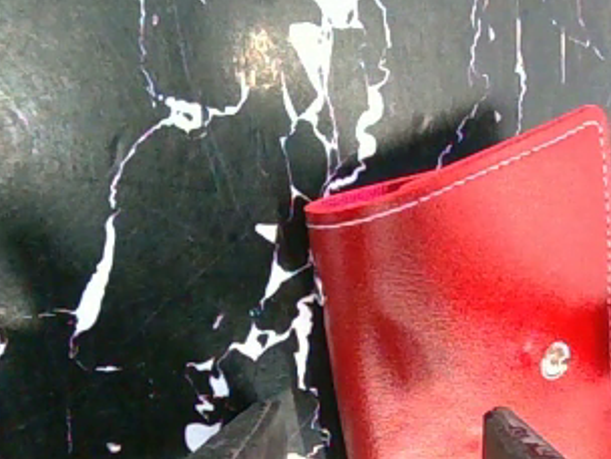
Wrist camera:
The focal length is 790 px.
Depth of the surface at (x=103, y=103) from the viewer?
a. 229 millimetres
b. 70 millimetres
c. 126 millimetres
c
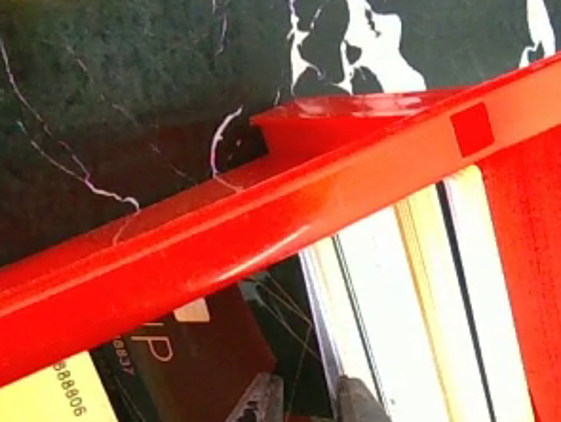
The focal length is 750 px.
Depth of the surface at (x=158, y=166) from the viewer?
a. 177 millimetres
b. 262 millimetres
a
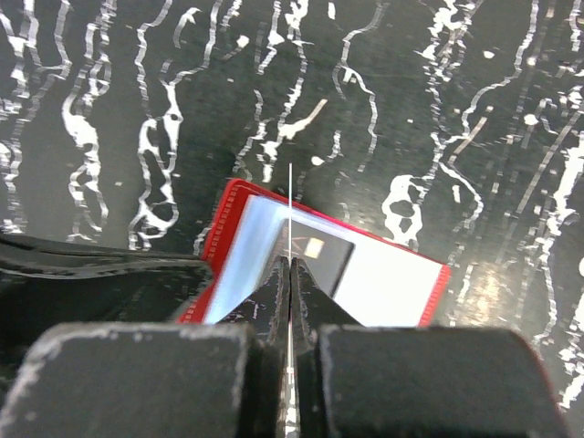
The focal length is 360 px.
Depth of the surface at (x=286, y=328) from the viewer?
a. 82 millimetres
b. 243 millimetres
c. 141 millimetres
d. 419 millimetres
a
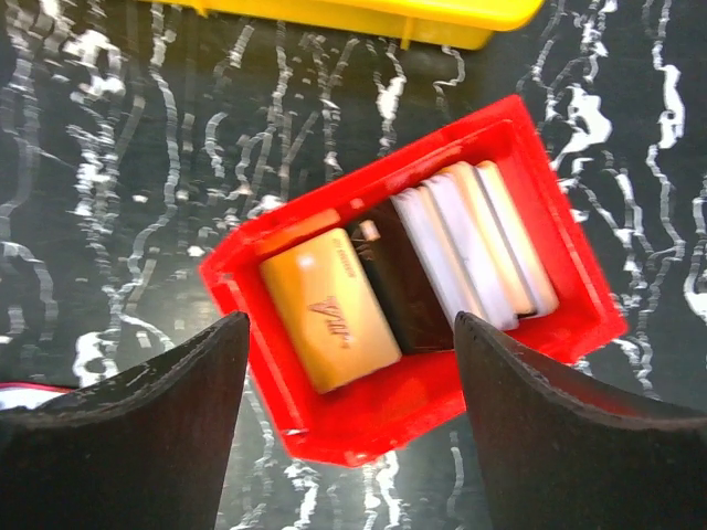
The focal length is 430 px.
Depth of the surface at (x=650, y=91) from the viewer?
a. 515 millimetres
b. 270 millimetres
b
